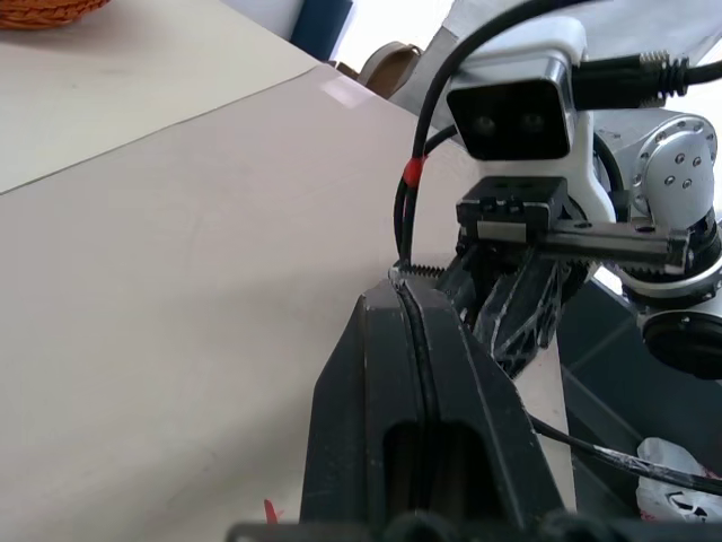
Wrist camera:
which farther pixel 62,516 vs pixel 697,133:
pixel 697,133
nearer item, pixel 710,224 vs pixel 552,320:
pixel 552,320
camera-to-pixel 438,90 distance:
167 millimetres
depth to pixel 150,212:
300 millimetres
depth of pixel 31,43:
374 millimetres
